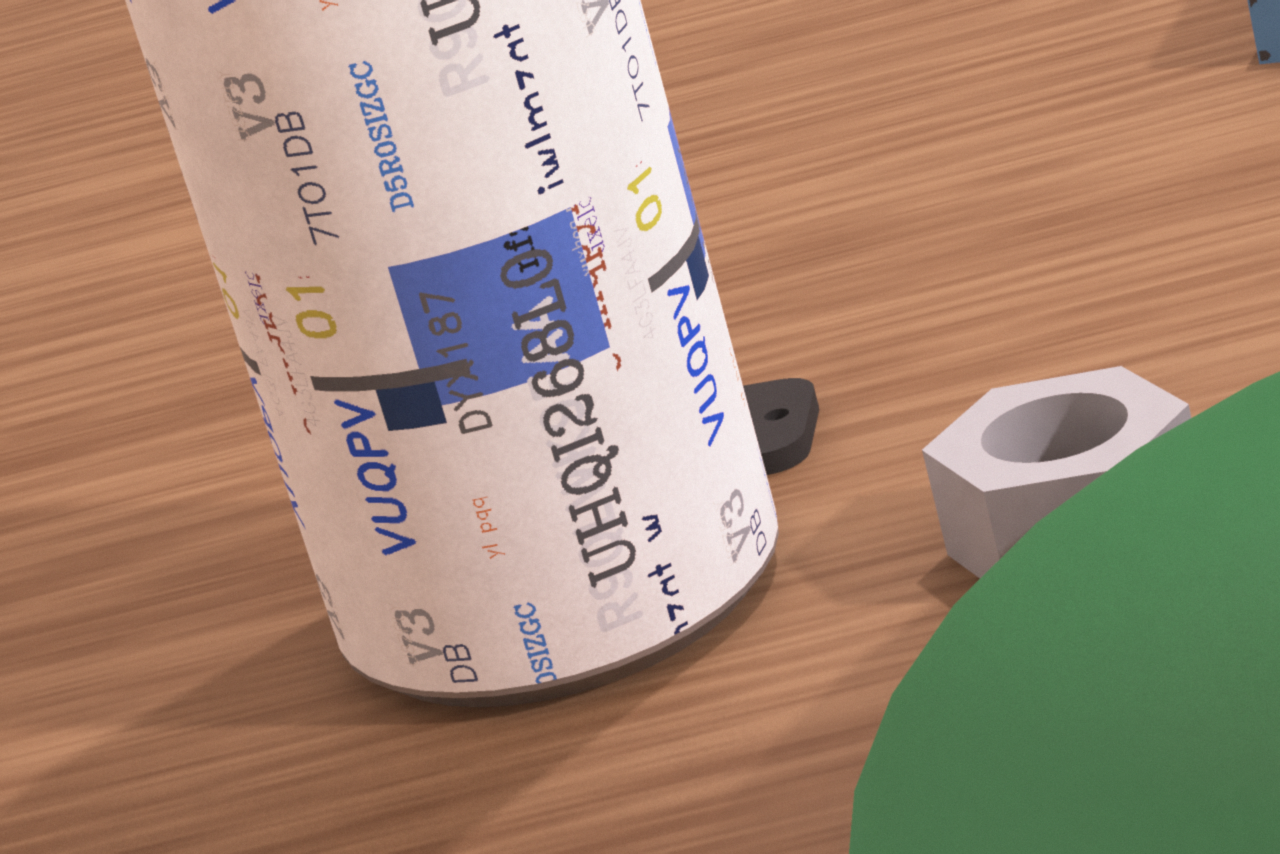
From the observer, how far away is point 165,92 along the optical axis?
445 millimetres

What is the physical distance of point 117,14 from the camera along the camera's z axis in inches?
33.58

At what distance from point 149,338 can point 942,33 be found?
0.170 metres

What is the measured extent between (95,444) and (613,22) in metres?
0.186

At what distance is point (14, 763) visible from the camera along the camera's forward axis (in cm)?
49.1

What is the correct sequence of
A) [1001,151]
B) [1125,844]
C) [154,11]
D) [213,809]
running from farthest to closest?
[1001,151] → [213,809] → [154,11] → [1125,844]

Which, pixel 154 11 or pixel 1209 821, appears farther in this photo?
pixel 154 11

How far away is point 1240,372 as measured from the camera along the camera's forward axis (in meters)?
0.505

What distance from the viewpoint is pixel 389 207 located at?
17.05 inches

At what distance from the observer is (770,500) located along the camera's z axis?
0.484 meters

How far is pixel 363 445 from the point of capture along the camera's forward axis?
0.451 metres

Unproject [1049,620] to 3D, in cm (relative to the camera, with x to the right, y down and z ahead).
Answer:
(5.0, 2.4, 41.5)

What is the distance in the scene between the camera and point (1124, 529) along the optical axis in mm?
430

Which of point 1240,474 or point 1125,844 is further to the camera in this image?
point 1240,474

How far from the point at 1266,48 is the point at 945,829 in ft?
0.907

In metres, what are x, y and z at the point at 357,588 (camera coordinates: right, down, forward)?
(-0.039, 0.022, 0.467)

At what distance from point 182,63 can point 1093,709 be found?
0.468ft

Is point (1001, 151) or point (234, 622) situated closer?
point (234, 622)

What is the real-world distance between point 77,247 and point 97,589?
0.171 metres

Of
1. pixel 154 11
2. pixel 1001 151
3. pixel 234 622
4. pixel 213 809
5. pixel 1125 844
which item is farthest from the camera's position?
pixel 1001 151

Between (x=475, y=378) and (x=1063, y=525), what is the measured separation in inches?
3.09

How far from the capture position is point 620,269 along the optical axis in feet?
1.466

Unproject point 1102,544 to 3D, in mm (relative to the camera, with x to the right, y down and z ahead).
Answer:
(58, 15, 427)
